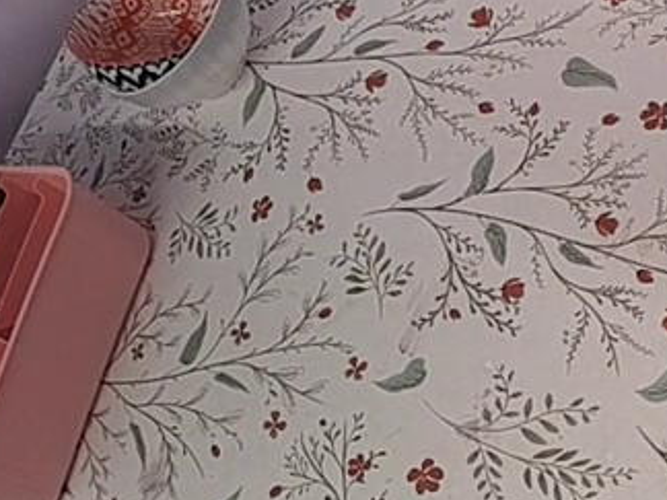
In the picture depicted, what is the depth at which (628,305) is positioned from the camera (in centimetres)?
28.6

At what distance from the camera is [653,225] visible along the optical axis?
292 millimetres

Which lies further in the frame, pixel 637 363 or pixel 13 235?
pixel 13 235

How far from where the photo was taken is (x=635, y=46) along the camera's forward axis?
0.329 m

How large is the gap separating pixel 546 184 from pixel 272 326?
0.167 meters

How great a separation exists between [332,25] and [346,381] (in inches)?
9.66

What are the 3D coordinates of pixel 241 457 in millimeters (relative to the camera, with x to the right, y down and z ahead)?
(-48, 112, 365)

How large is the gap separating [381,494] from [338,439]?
1.50 inches

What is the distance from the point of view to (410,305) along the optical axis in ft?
1.135

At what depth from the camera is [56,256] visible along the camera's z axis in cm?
40.0

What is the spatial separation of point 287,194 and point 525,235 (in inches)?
6.14

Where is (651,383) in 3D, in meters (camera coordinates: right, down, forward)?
(0.132, 0.052, 0.267)

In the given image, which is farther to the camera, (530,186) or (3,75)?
(3,75)

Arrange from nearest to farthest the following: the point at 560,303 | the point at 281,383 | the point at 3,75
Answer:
the point at 560,303
the point at 281,383
the point at 3,75

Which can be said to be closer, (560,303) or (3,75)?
(560,303)

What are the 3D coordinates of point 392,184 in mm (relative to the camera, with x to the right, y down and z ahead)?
(32, -36, 381)

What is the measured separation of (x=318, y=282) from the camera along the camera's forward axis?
15.08 inches

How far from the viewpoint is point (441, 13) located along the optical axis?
1.349ft

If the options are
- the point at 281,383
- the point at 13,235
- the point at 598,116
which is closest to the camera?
the point at 598,116

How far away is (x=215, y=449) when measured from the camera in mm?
377

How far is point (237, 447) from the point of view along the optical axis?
1.210 ft

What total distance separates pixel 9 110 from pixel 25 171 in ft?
1.124

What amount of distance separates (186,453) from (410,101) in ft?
0.788
